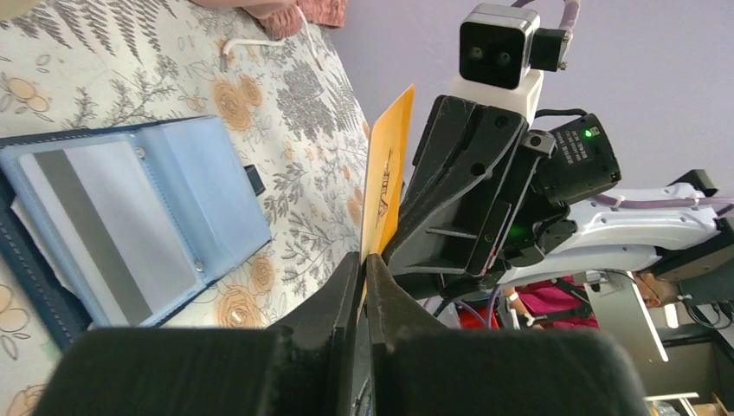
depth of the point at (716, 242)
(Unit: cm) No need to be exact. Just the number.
39
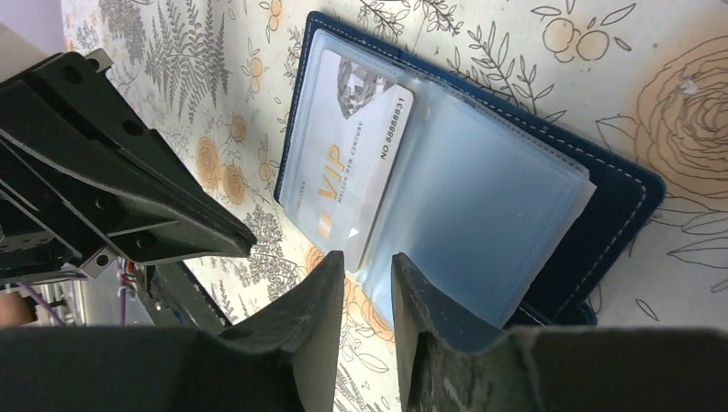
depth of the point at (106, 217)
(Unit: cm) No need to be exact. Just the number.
20
